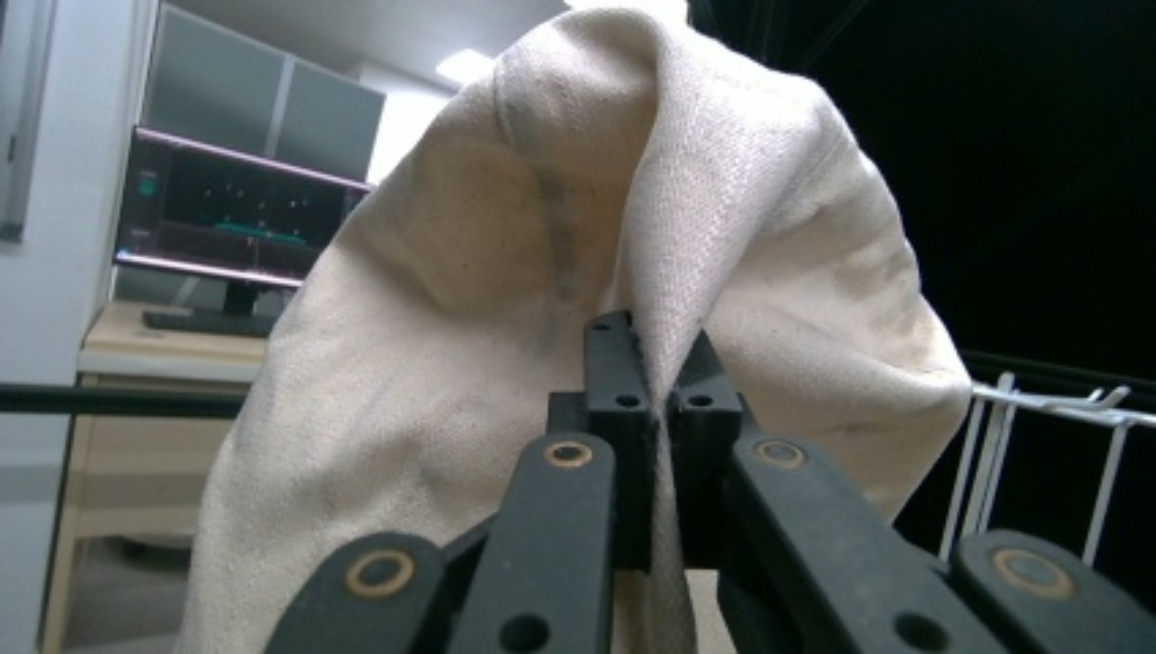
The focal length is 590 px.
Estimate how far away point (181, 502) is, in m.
1.336
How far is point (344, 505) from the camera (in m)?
0.126
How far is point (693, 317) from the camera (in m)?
0.096
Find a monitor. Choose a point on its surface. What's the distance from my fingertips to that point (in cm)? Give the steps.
Where the fingertips would meet: at (628, 366), depth ≈ 11.4 cm
Monitor: at (230, 213), depth ≈ 159.4 cm
Forward = object depth - fingertip depth = 159.4 - 11.4 = 148.0 cm
Right of the fingertips ≈ -95.3 cm
Down from the fingertips ≈ -31.6 cm
Straight-line distance = √(forward² + right² + down²) = √(148.0² + (-95.3)² + (-31.6)²) = 178.8 cm
